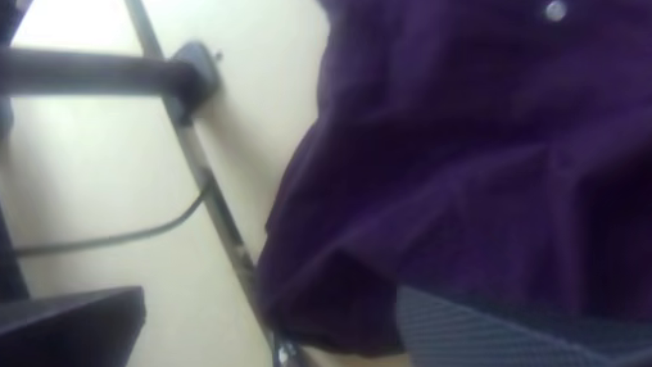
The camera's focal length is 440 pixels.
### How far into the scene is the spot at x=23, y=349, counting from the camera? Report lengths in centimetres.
About 5.4 cm.

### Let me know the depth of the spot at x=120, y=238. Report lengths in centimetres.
The spot at x=120, y=238 sits about 36.5 cm away.

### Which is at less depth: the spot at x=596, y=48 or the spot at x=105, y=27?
The spot at x=596, y=48 is closest.

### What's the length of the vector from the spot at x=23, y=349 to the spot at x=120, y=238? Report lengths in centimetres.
roughly 34.1 cm

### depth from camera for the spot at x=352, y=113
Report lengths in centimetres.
Around 21.1 cm.

